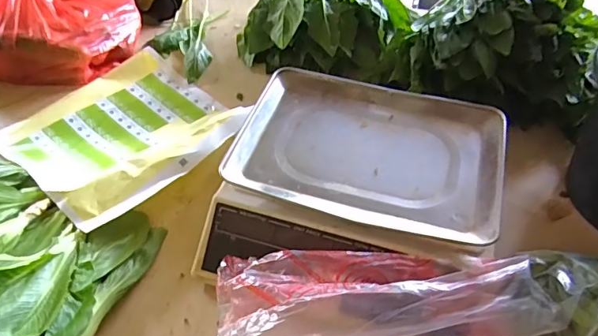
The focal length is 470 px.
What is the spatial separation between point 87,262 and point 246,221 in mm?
200

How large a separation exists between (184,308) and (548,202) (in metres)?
0.528

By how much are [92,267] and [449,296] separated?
41.4 centimetres

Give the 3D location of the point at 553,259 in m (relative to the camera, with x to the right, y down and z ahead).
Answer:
(0.293, 0.105, 0.552)

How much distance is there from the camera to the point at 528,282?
0.499 m

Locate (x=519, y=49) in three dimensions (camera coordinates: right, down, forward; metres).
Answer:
(0.340, -0.184, 0.743)

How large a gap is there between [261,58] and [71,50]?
334 millimetres

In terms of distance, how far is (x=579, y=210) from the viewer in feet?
2.231

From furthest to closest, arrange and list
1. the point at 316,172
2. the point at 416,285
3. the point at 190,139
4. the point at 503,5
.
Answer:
the point at 503,5
the point at 190,139
the point at 316,172
the point at 416,285

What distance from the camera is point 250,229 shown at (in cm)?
57.9

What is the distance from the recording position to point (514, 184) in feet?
2.299

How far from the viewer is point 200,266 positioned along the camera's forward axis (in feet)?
1.921

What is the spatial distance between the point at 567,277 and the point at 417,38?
1.443ft

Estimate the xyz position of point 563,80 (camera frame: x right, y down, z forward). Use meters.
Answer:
(0.396, -0.131, 0.721)

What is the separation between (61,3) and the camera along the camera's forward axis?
872mm

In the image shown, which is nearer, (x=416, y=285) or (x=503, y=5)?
(x=416, y=285)

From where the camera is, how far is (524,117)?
793mm

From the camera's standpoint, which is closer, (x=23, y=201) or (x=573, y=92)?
(x=23, y=201)

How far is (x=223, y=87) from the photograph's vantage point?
2.824 ft

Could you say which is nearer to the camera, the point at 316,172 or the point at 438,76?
the point at 316,172

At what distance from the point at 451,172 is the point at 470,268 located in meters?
0.133

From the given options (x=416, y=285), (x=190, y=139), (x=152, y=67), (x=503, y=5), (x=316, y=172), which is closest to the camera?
(x=416, y=285)

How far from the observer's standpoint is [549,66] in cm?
72.1
